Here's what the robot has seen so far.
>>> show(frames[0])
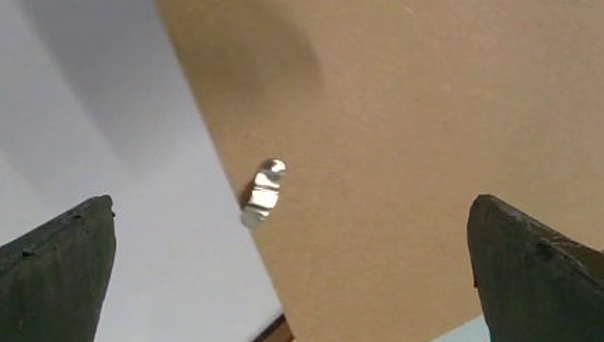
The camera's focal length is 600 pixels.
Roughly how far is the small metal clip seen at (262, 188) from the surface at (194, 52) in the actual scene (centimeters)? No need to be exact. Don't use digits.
Five centimetres
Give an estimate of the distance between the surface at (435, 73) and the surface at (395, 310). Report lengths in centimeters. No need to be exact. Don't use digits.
Ten centimetres
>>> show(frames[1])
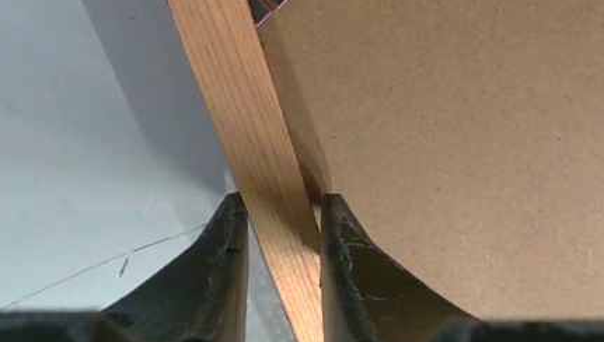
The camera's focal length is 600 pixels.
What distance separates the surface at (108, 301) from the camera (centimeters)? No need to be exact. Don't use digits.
Sixteen centimetres
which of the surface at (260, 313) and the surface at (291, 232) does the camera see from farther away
The surface at (260, 313)
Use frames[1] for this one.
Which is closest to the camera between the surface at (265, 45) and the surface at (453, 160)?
The surface at (265, 45)
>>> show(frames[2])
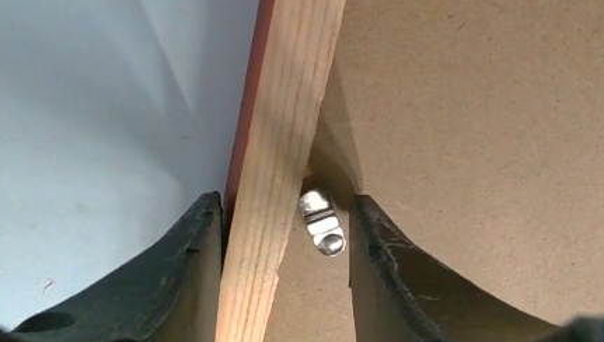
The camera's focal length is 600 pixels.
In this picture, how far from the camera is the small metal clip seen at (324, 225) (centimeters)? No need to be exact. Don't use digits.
Fifteen centimetres
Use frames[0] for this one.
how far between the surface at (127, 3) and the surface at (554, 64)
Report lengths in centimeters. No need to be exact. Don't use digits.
Twenty-three centimetres
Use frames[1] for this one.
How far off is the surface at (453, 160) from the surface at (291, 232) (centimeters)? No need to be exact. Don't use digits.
Five centimetres
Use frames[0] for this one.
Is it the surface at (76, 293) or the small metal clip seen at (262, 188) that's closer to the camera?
The surface at (76, 293)
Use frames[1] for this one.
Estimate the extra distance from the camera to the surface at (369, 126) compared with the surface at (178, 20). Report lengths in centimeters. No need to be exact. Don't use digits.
Three centimetres
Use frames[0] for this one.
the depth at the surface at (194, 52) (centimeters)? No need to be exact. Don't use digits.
Sixteen centimetres
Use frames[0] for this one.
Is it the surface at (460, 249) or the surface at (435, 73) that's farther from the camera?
The surface at (460, 249)
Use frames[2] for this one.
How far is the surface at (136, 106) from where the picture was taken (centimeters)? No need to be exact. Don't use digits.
Fourteen centimetres
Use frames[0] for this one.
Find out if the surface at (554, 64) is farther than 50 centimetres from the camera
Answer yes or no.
No
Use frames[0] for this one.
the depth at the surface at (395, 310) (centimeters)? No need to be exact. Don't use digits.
Twenty-four centimetres
